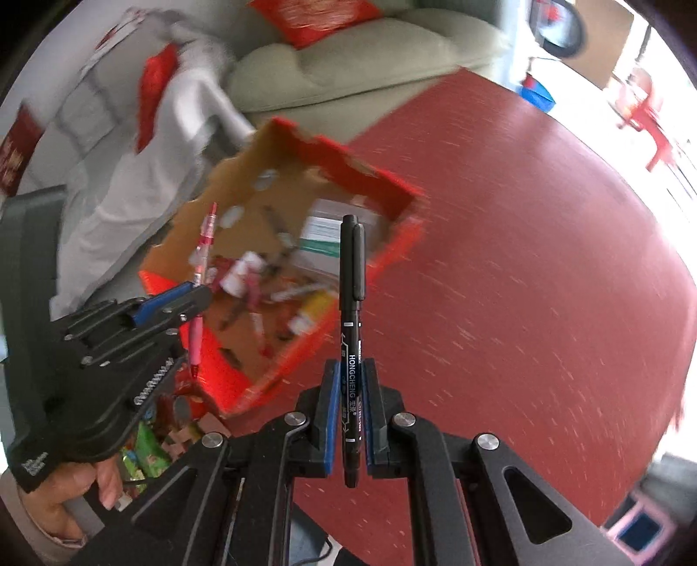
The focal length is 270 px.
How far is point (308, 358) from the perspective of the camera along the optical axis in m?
0.304

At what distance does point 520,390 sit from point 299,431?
0.282m

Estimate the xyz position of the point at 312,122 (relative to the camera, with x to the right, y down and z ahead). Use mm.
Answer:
(-120, -539, 699)

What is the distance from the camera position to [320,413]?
0.078 metres

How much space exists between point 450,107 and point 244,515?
505 millimetres

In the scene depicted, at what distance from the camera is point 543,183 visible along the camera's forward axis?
28.8cm

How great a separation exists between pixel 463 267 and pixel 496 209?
97mm

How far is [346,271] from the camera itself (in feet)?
0.393

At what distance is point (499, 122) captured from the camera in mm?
320

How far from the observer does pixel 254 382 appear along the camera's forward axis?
310 millimetres

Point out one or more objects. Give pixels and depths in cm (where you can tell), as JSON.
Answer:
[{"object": "black marker", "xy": [350, 278], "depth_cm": 11.9}, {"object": "red pen", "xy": [202, 257]}, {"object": "red speckled table", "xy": [522, 270], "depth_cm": 27.5}]

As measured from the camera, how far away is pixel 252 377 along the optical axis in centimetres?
31.2

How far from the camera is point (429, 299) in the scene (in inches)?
11.51

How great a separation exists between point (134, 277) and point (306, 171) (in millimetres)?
1219

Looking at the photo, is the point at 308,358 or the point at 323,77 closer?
the point at 308,358

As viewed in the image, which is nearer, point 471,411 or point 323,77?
point 471,411

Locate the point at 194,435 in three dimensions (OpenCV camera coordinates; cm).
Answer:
(-33.8, 29.7, 45.4)

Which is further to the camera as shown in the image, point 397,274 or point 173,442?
point 173,442
